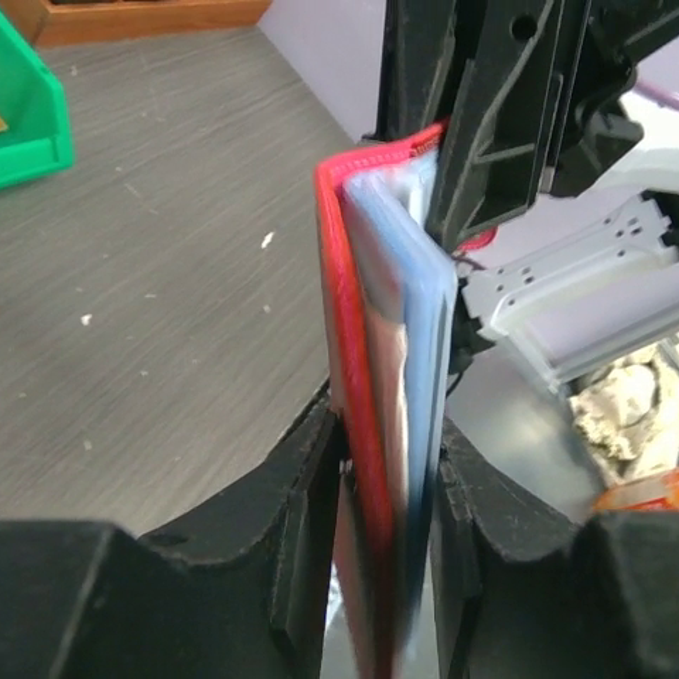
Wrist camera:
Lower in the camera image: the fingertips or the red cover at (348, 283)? The fingertips.
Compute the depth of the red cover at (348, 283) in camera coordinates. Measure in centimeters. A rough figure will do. About 11cm.
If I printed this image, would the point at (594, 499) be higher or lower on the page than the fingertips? Lower.
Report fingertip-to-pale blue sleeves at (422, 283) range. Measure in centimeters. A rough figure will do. About 6cm.
